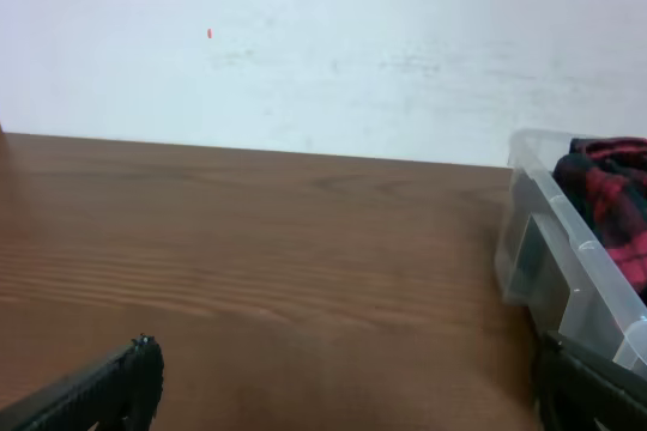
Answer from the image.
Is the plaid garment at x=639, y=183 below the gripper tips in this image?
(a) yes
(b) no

b

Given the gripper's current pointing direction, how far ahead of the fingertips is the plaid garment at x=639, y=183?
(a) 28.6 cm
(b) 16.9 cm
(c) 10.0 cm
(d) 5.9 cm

b

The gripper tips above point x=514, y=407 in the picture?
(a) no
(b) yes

b

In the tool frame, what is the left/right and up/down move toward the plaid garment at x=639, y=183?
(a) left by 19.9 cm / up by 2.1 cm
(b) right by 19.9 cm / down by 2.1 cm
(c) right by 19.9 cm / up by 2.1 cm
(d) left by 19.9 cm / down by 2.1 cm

b

